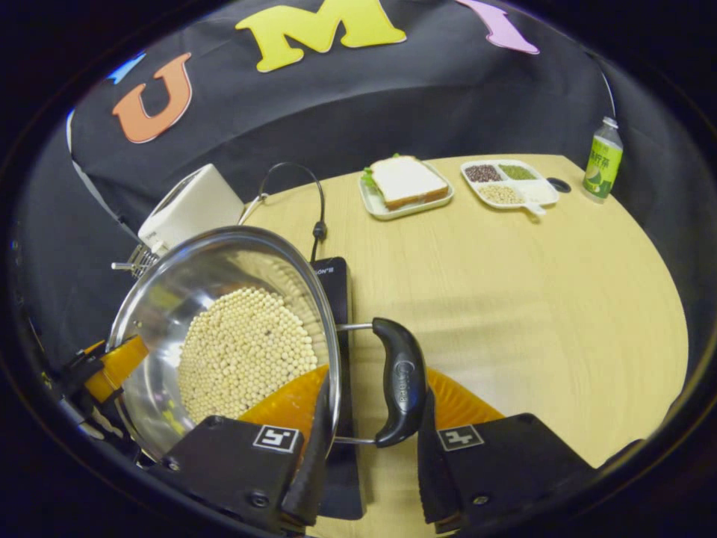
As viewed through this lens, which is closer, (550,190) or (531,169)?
(550,190)

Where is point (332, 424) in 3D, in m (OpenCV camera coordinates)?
(-0.012, 0.077, 0.085)

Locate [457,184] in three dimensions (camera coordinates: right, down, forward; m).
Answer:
(0.181, -0.179, 0.391)

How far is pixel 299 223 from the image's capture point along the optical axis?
0.419 meters

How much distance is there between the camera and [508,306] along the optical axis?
0.762ft

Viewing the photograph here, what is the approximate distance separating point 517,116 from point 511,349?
0.677 metres

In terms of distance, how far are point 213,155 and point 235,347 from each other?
1.850 feet

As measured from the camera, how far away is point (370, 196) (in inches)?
15.76

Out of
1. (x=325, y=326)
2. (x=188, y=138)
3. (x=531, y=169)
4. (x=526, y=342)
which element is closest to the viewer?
(x=325, y=326)

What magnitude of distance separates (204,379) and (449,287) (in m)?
0.297

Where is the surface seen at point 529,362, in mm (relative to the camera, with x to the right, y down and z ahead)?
(176, 108, 185)

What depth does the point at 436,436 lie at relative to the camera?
60 mm

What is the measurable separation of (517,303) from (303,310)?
0.762 feet

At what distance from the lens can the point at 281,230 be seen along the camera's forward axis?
1.381 feet

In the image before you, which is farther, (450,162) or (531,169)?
(450,162)

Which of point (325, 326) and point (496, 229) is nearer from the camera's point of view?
point (325, 326)

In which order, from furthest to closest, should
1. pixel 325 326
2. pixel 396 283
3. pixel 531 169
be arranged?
pixel 531 169, pixel 396 283, pixel 325 326

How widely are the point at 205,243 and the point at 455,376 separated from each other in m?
0.285

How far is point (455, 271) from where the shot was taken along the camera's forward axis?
0.924 feet

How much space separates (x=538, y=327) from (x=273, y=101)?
67.0cm

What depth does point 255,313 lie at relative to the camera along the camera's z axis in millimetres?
216

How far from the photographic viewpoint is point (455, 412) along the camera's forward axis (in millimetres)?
78

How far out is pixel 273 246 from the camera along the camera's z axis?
0.561 ft
